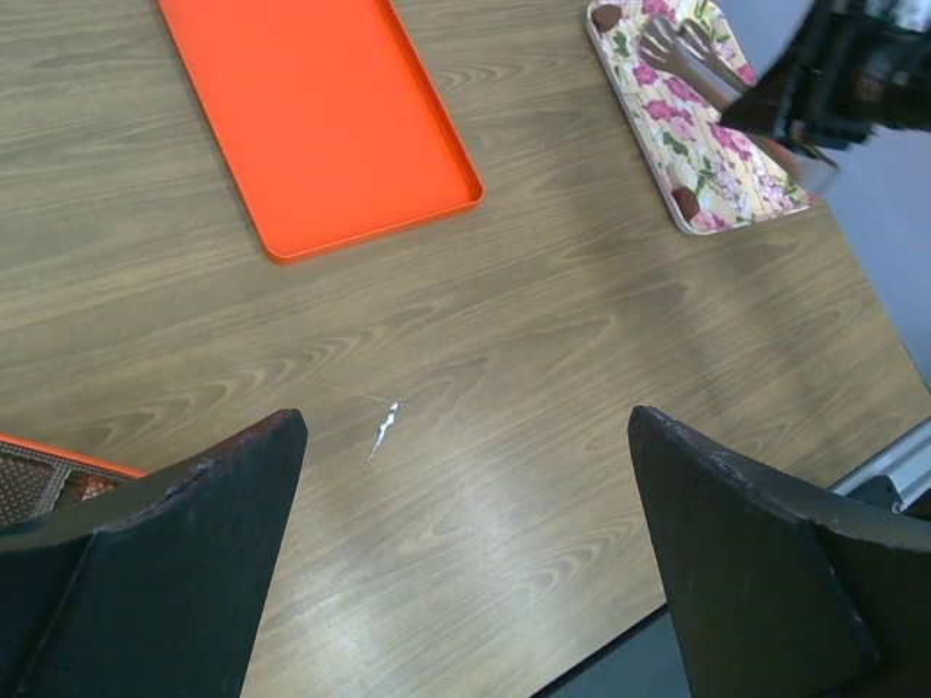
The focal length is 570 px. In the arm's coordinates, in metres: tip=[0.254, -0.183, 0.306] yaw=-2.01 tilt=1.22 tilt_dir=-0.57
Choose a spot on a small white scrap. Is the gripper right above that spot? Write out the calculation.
Small white scrap: at (393, 413)
Spot straight below the gripper: (337, 498)
Offset right in the image: about 0.039 m
Offset up in the image: about 0.065 m
Image right, in the arm's axes = (cos(yaw), sin(yaw)) = (cos(-2.01), sin(-2.01)) = (-0.425, -0.905)
Image up, in the arm's axes = (-sin(yaw), cos(yaw)) = (0.905, -0.425)
Move = offset right * image right + offset up * image up = 0.039 * (-0.425, -0.905) + 0.065 * (0.905, -0.425) = (0.042, -0.063) m
Target = tip + move = (0.254, -0.183) + (0.042, -0.063) = (0.296, -0.246) m
Distance to move = sqrt(0.042^2 + (-0.063)^2) = 0.076 m
Lined up (within 0.02 m)? 0.076 >= 0.02, so no
